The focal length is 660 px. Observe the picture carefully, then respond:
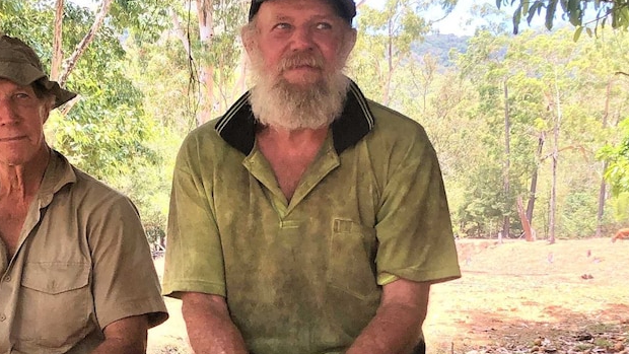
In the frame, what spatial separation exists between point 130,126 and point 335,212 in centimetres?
746

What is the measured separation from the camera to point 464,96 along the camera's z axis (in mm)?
10976

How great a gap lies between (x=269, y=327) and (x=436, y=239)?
526 mm

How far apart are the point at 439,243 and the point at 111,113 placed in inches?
291

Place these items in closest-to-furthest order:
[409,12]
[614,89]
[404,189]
1. [404,189]
2. [614,89]
3. [409,12]

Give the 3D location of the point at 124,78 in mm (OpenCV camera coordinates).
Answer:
(-2576, -1333, 8851)

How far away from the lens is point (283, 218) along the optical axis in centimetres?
186

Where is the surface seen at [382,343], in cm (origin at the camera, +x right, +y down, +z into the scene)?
(17, 42, 166)

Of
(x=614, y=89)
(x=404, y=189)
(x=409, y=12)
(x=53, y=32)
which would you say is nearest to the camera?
(x=404, y=189)

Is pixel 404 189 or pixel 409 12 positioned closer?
pixel 404 189

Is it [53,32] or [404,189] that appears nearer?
[404,189]

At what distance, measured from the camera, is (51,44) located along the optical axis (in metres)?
7.75

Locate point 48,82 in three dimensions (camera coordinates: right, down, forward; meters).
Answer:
(-0.87, -0.31, 2.12)

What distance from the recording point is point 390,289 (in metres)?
1.81

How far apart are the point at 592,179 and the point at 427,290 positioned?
8.27 m

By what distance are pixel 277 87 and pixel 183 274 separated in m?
0.60

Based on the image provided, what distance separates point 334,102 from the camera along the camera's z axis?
1.95 m

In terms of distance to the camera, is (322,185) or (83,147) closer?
(322,185)

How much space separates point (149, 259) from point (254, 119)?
0.55 m

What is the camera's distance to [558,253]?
9766 mm

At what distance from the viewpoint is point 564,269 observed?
9.73m

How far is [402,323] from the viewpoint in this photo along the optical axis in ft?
5.65

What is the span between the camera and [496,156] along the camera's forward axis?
33.3 ft
